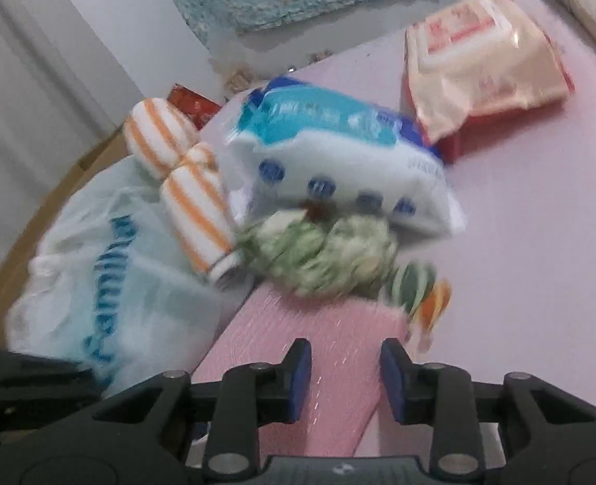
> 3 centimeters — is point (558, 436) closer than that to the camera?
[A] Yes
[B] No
[B]
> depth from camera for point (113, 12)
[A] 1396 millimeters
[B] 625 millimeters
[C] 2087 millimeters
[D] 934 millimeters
[A]
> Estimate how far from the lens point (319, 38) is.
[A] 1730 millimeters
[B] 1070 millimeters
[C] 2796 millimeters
[A]
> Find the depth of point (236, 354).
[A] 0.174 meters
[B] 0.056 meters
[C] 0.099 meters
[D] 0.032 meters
[A]
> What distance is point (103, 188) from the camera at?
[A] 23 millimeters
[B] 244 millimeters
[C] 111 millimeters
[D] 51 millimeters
[B]
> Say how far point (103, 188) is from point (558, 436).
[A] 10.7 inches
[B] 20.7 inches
[A]
